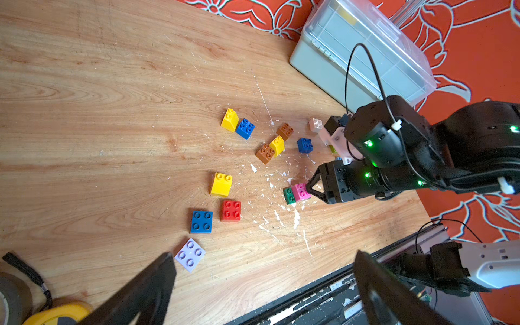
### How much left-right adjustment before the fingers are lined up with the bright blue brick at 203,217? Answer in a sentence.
It's 9.7 centimeters left.

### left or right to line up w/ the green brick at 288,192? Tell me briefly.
Right.

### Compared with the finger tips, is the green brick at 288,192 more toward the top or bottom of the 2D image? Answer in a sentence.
The green brick at 288,192 is closer to the top edge than the finger tips.

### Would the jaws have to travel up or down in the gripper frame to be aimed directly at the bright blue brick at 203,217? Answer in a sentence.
It's down.

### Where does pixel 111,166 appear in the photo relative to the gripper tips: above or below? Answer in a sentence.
In the photo, pixel 111,166 is above the gripper tips.

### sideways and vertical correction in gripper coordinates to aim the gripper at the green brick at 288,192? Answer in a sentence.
The in-plane displacement from the gripper axis to the green brick at 288,192 amounts to 5.6 centimeters right and 15.5 centimeters down.

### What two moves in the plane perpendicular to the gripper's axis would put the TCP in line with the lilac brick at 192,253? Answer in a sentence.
It's 10.5 centimeters left and 15.4 centimeters down in the gripper's frame.

